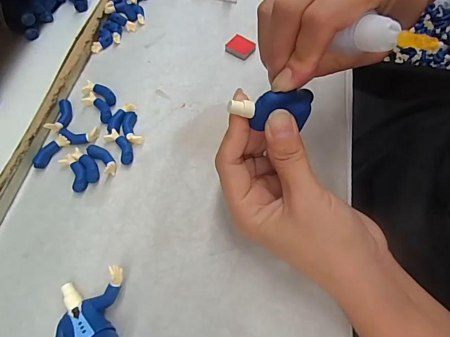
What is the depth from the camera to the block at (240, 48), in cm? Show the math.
Opposite edges: (228, 41), (252, 53)
True span across the line of sight ≈ 2.4 cm
Span in the image = √((252 - 228)² + (53 - 41)²) = 27 px
Focal length ≈ 340 px
Depth = focal length · true span / span in the image = 340 · 2.4 / 27 = 30.2 cm
